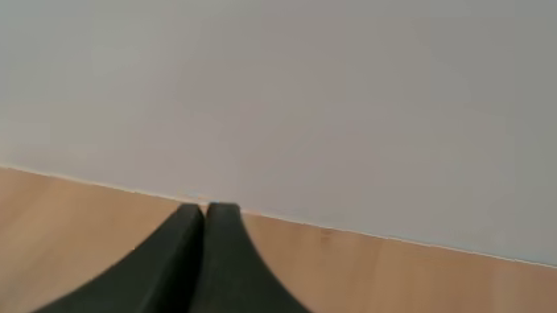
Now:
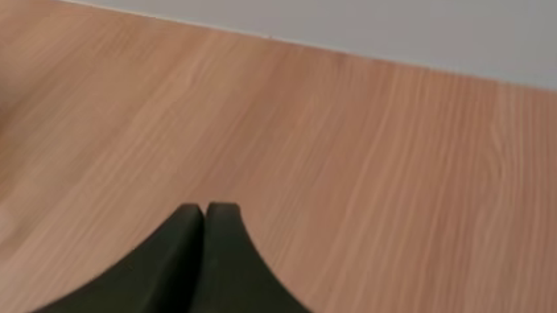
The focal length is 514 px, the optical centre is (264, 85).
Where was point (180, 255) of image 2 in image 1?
on the gripper
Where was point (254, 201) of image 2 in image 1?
out of view
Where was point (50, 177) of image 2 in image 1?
out of view
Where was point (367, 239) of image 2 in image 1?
out of view
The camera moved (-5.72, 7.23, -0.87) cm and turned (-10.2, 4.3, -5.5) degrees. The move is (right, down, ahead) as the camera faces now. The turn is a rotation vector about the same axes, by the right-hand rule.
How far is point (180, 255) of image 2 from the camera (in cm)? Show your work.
Same point in image 1: it moves with the camera, so can't triangulate
Depth by eye ≈ 8.9 cm
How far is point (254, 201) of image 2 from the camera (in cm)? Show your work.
Same point in image 1: out of view, so can't triangulate
Depth by eye ≈ 34.5 cm
